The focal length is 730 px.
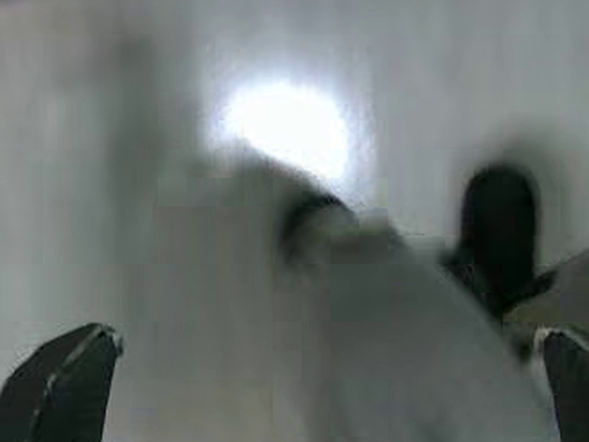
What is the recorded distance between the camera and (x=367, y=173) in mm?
645

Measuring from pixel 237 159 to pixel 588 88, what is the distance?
311mm

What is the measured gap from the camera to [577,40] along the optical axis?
2.079 feet

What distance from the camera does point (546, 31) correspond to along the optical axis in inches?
24.82

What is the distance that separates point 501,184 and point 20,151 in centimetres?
41.6

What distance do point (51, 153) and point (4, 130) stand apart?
43mm

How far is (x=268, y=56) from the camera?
0.621m

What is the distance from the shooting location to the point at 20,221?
63.1 centimetres

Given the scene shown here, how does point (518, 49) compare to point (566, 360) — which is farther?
point (518, 49)

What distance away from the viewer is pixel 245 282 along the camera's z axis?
660 millimetres

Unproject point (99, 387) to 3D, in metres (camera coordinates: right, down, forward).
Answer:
(-0.028, 0.024, 0.102)

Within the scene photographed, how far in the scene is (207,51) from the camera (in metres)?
0.618

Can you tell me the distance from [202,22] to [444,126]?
0.746 ft

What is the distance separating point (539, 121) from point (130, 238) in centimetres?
37.4

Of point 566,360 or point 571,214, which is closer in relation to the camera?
point 566,360

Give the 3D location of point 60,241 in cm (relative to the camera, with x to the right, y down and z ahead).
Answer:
(-20.6, 1.8, 63.5)

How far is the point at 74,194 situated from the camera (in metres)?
0.628

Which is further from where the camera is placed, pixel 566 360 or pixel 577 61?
pixel 577 61

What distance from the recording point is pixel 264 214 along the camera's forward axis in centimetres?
64.5

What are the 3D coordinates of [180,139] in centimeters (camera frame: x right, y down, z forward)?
(-9.8, -7.0, 62.7)

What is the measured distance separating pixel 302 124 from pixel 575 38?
9.70 inches
